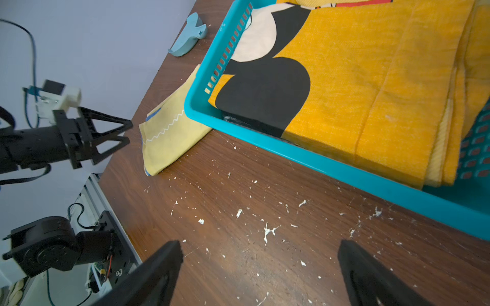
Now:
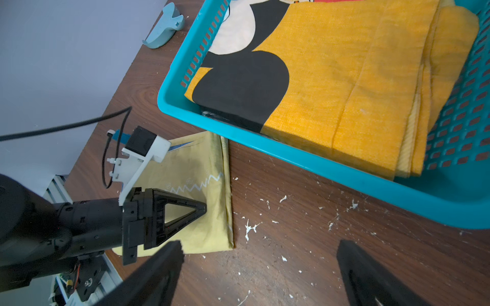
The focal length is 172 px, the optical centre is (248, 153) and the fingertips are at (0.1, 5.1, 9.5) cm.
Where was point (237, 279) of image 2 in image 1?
[256, 280]
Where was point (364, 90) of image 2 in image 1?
[390, 96]
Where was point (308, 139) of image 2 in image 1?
[330, 145]
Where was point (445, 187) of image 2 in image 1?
[480, 198]
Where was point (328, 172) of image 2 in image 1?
[349, 178]
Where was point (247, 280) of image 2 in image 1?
[266, 281]
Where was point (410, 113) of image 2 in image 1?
[441, 119]
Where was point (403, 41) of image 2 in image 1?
[434, 43]
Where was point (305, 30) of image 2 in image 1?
[326, 36]
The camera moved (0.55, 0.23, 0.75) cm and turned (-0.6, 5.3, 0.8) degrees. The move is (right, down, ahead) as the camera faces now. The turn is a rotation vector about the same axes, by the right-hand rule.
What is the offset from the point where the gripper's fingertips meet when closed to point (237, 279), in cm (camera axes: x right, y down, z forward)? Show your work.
Same point in image 1: (256, 280)
Lens distortion: small
Corrected for the turn = (256, 280) rotated by (0.6, -5.3, -0.8) degrees = (242, 277)
Parallax in x = 242 - 237 = 5 px, too small to triangulate
Depth ≈ 23.9 cm
Right of the camera ≈ -1.5 cm
Down from the camera ≈ 16.3 cm
From the fingertips = (right, down, depth) - fingertips = (-1.5, 16.3, 23.9) - (0.1, 5.1, 9.5) = (-1.6, 11.2, 14.4) cm
Is that point where the fingertips would close? no
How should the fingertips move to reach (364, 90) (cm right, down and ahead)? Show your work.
Same point in image 1: (390, 96)
Lens distortion: small
Corrected for the turn = (390, 96) rotated by (0.6, -5.3, -0.8) degrees = (365, 96)
Parallax in y = 96 - 90 = 6 px, too small to triangulate
Depth ≈ 16.6 cm
Right of the camera ≈ 11.3 cm
Down from the camera ≈ -5.7 cm
From the fingertips = (right, down, depth) - fingertips = (11.3, -5.7, 16.6) - (0.1, 5.1, 9.5) = (11.2, -10.8, 7.1) cm
Is that point where the fingertips would close? no
